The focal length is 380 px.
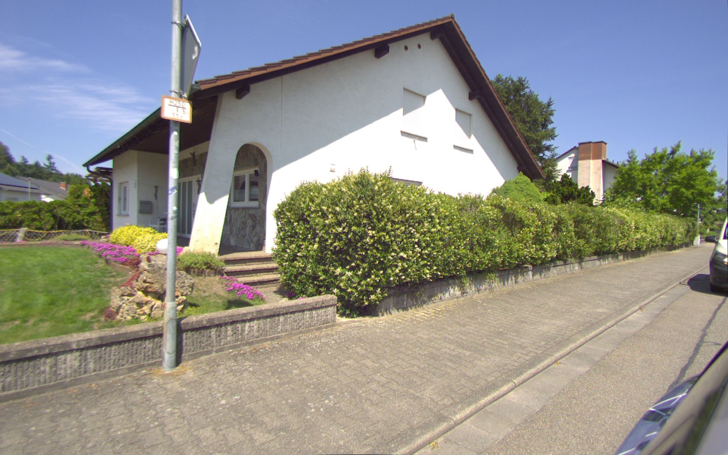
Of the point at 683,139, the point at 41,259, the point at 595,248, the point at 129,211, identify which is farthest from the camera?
the point at 683,139

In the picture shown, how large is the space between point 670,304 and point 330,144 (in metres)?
7.97

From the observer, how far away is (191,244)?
7666 mm

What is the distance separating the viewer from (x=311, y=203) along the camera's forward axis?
635 cm

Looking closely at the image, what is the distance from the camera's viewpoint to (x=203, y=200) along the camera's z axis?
7.65 meters

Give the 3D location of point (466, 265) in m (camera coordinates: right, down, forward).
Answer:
(1.98, 0.75, 6.92)

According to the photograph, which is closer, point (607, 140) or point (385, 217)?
point (385, 217)

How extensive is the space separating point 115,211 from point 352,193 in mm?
15437

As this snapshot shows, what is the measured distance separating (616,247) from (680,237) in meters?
11.9

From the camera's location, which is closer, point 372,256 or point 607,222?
point 372,256

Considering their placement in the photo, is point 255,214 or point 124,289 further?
point 255,214

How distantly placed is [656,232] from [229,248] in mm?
18159

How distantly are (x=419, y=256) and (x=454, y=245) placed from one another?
989 millimetres

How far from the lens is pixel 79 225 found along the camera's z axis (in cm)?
1973

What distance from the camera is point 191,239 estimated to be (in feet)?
25.1

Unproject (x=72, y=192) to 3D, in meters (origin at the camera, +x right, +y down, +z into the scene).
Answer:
(-14.74, -1.53, 19.36)

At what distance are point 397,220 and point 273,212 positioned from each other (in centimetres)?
266

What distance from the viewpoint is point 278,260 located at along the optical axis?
6.89m

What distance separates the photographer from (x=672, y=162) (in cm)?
2514

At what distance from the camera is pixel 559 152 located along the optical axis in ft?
113

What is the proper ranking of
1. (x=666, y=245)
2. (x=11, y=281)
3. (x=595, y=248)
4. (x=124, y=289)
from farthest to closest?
(x=666, y=245) > (x=595, y=248) > (x=11, y=281) > (x=124, y=289)

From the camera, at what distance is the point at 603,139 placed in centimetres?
3610

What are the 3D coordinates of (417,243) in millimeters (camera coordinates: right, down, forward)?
(899, 305, 5788)
